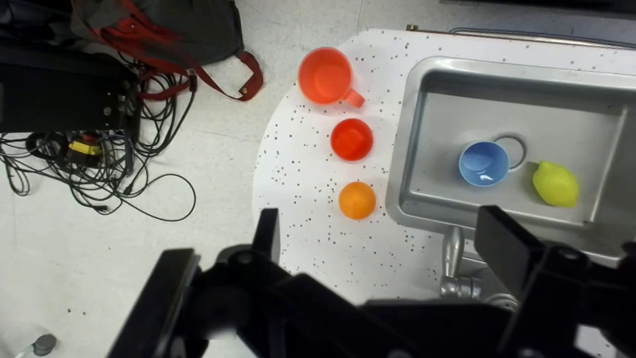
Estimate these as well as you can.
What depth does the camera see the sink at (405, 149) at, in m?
0.404

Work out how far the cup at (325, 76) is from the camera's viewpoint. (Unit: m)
0.385

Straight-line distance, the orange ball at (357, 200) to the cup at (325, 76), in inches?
5.4

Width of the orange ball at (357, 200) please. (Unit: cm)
4.2

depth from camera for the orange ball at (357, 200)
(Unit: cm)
39.4

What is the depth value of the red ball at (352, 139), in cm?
39.4

